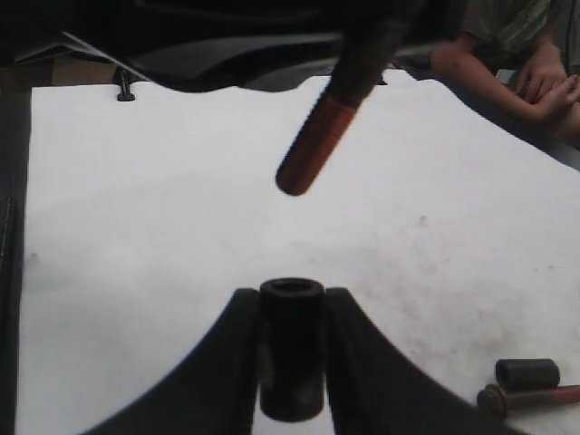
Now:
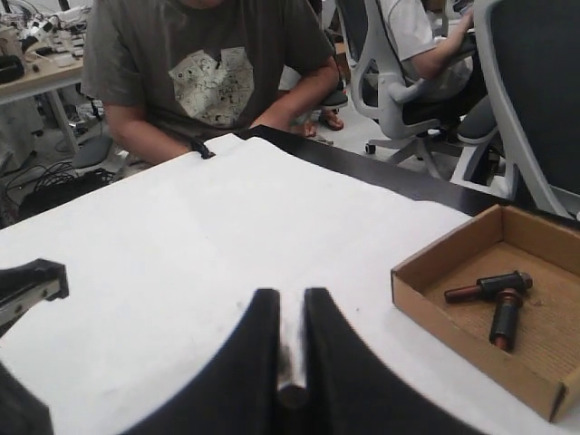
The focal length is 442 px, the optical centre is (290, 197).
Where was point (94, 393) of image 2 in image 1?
[283, 239]
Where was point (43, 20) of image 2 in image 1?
out of view
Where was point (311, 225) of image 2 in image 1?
[495, 177]
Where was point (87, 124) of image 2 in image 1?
hidden
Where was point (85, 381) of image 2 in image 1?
[274, 226]
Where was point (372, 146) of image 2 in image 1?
hidden
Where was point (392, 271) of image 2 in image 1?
out of view
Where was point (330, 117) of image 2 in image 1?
hidden
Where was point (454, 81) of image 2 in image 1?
out of view
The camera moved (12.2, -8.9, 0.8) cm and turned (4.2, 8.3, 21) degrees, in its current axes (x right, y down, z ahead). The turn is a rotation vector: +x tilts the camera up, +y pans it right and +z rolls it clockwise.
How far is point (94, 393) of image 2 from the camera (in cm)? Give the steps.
In image 1: (283, 239)
Lens distortion: small
Corrected for the turn = (283, 239) rotated by (-4.2, -8.3, -21) degrees = (241, 283)
Disparity in x = 241 - 94 = 147 px
Pixels from centre = 241 - 290 = -49 px
Depth = (focal length * move right - pixels from centre * move ahead) / disparity = (442 * 12.2 - (-49) * 0.8) / 147 = (5392.4 - (-39.2)) / 147 = 5431.6 / 147 = 36.9 cm
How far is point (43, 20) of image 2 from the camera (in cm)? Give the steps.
In image 1: out of view, so can't triangulate
Depth by eye ≈ 187.0 cm
